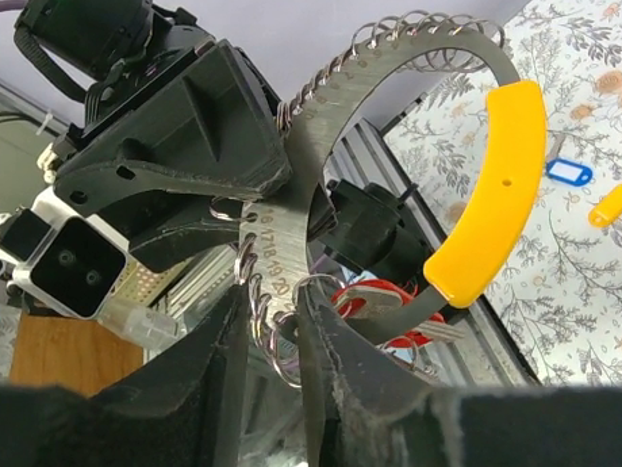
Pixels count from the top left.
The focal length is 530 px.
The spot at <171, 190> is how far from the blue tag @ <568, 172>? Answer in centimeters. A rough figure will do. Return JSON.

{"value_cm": 46}

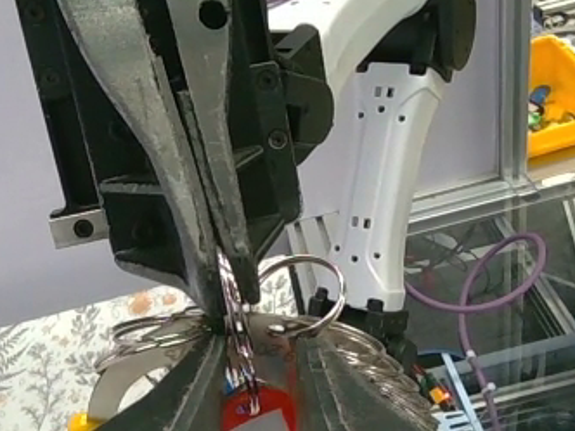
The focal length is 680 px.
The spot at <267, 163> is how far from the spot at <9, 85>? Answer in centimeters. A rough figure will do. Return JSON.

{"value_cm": 61}

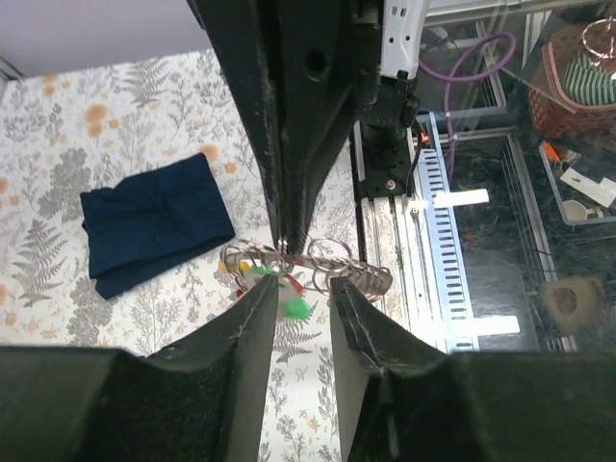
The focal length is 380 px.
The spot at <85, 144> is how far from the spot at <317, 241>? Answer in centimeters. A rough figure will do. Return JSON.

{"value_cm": 48}

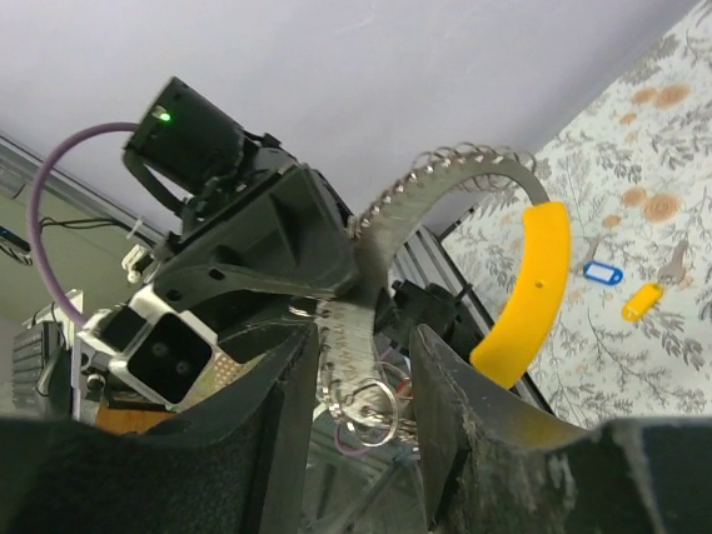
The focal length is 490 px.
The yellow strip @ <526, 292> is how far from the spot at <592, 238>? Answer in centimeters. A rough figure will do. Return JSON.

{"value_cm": 48}

